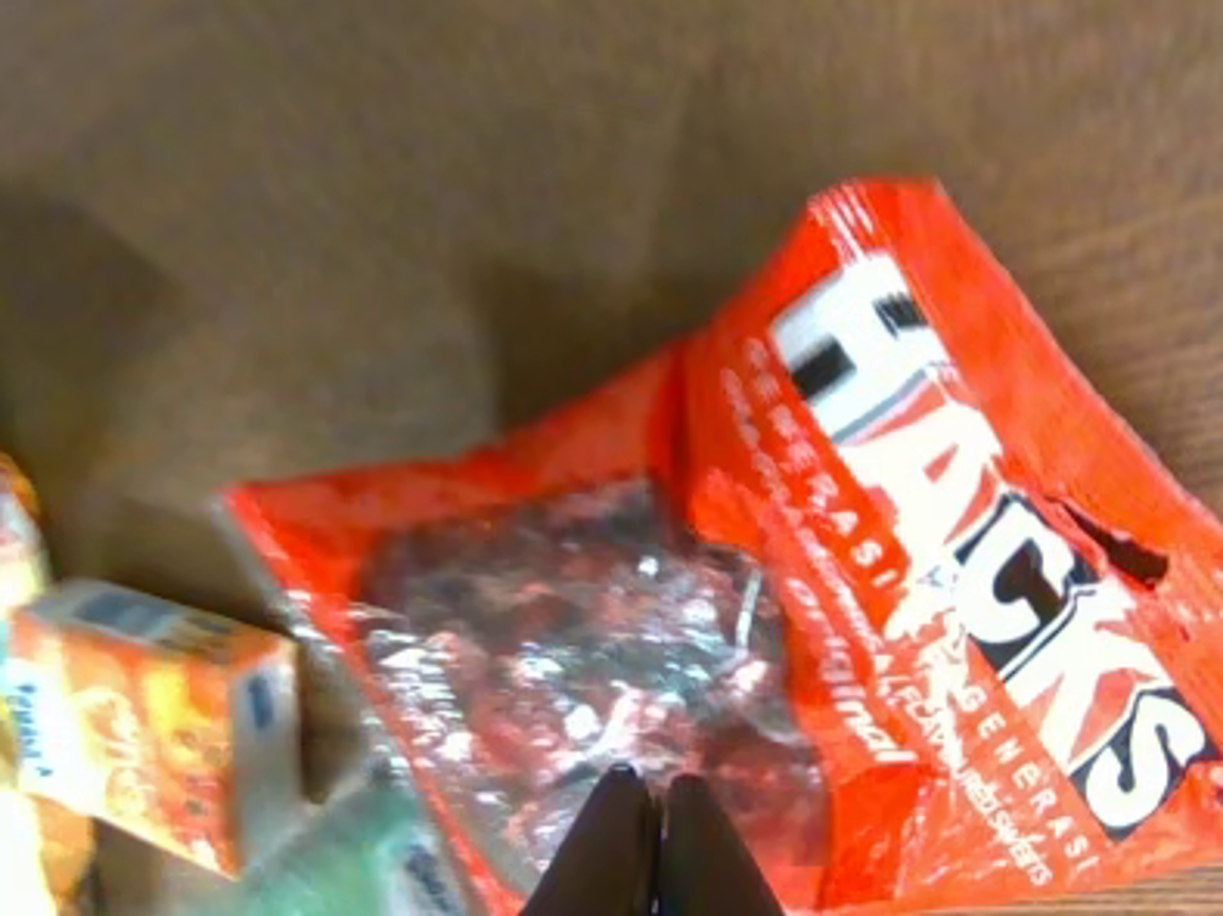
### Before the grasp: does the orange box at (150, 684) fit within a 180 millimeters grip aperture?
Yep

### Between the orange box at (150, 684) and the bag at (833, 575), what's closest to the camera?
bag

